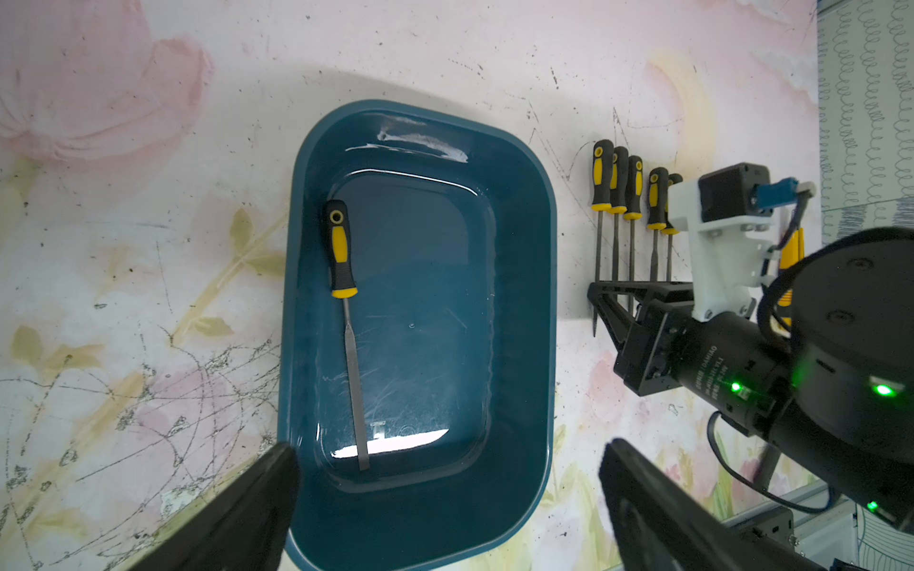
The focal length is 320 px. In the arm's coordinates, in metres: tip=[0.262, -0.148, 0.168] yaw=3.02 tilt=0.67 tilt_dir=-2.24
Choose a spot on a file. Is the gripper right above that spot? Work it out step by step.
File: at (346, 317)
Spot straight below the gripper: (372, 370)
Gap right in the image ≈ -0.021 m
Gap up in the image ≈ 0.037 m
Image right, in the arm's axes = (cos(yaw), sin(yaw)) = (cos(3.02), sin(3.02)) = (-0.993, 0.121)
Image up, in the arm's axes = (-sin(yaw), cos(yaw)) = (-0.121, -0.993)
Move = gap right × image right + gap up × image up = -0.021 × (-0.993, 0.121) + 0.037 × (-0.121, -0.993) = (0.016, -0.039) m
Goal = tip + move = (0.262, -0.148) + (0.016, -0.039) = (0.278, -0.187) m
Distance to move = √(0.016² + (-0.039)²) = 0.042 m
Lined up (within 0.02 m)? 0.042 ≥ 0.02, so no
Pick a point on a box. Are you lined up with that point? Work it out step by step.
Box: at (524, 296)
Spot straight below the gripper: (372, 370)
Gap right in the image ≈ 0.105 m
Gap up in the image ≈ 0.051 m
Image right, in the arm's axes = (cos(yaw), sin(yaw)) = (cos(3.02), sin(3.02)) = (-0.993, 0.121)
Image up, in the arm's axes = (-sin(yaw), cos(yaw)) = (-0.121, -0.993)
Move = gap right × image right + gap up × image up = 0.105 × (-0.993, 0.121) + 0.051 × (-0.121, -0.993) = (-0.110, -0.038) m
Goal = tip + move = (0.262, -0.148) + (-0.110, -0.038) = (0.152, -0.186) m
Distance to move = √((-0.110)² + (-0.038)²) = 0.116 m
Lined up (within 0.02 m)? 0.116 ≥ 0.02, so no
